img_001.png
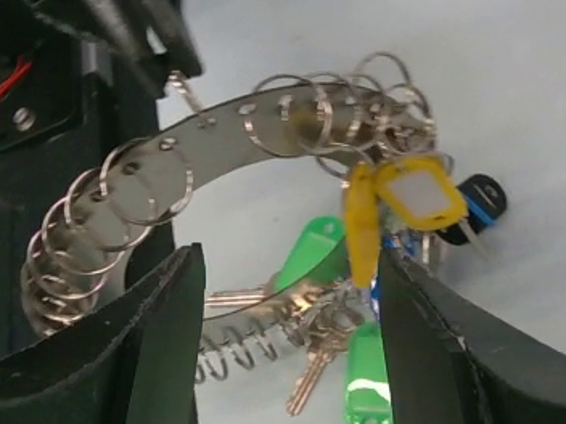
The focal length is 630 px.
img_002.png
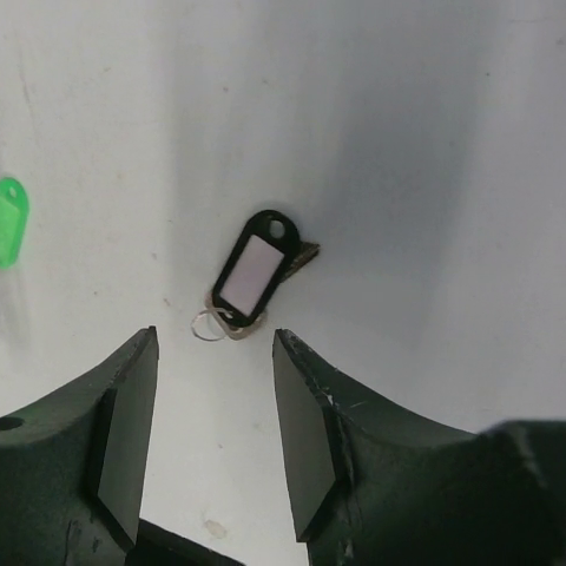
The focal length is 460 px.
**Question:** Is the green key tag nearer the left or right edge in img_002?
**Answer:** Left.

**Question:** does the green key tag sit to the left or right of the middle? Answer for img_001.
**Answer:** Right.

